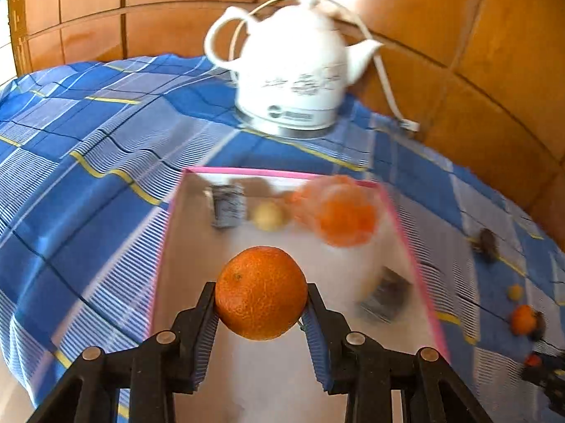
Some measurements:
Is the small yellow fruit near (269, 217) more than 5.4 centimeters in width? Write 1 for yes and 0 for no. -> 0
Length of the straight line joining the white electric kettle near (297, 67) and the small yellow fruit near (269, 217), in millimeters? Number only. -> 184
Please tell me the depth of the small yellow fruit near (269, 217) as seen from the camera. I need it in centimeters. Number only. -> 19.8
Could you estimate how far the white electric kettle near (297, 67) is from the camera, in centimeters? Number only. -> 25.0
